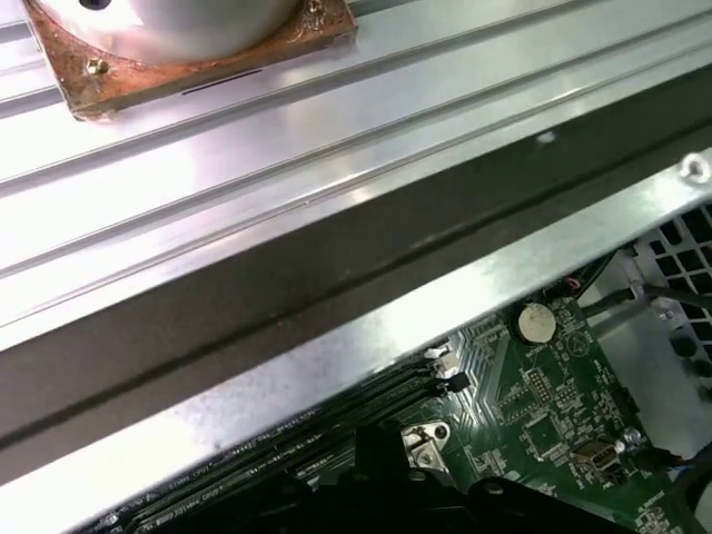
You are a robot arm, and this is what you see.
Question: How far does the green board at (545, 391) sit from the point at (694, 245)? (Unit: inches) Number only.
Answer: 4.3

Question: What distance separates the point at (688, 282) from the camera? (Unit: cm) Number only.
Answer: 23.3

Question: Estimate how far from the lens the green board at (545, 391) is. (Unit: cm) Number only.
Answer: 21.2

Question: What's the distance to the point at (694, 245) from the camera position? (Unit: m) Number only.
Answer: 0.222

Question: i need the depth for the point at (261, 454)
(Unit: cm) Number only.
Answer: 18.1

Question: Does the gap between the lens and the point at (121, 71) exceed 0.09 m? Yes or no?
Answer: Yes

